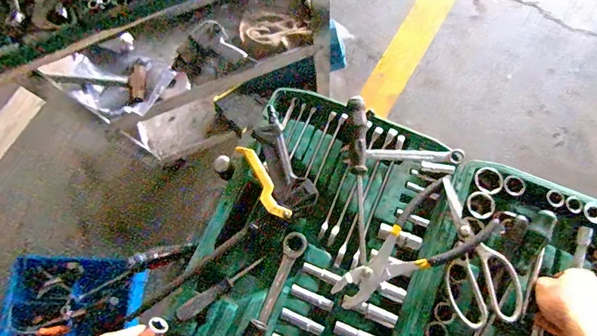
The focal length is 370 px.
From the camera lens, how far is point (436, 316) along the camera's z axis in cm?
48.5

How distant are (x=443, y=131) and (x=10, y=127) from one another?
5.598 ft

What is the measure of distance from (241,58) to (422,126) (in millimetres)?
742

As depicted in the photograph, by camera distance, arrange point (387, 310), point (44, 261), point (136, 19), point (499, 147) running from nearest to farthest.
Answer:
point (387, 310) → point (136, 19) → point (44, 261) → point (499, 147)

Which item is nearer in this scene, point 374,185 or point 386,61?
point 374,185

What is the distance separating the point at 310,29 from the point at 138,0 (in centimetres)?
48.7

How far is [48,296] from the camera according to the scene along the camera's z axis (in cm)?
124.9

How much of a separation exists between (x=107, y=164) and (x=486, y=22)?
1565 mm

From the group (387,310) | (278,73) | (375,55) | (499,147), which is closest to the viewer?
(387,310)

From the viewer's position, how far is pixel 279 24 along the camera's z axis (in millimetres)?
1075

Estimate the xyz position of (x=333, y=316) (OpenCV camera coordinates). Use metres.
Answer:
(0.049, 0.206, 0.511)

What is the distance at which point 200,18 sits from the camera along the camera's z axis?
1027 millimetres

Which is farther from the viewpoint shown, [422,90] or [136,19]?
[422,90]

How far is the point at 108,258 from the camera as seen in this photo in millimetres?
1356

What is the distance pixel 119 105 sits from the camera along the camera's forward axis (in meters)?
1.06

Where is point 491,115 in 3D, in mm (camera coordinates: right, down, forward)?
(759, -205, 1415)

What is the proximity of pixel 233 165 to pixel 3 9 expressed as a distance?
0.49 metres

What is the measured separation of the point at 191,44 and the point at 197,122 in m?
0.43

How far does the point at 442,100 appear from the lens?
144.1 centimetres

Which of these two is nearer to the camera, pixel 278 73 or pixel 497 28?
pixel 278 73

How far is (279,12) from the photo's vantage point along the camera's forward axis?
111.7 cm

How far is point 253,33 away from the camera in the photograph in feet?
3.44

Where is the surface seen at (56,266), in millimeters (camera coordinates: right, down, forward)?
(-801, 327, 1270)
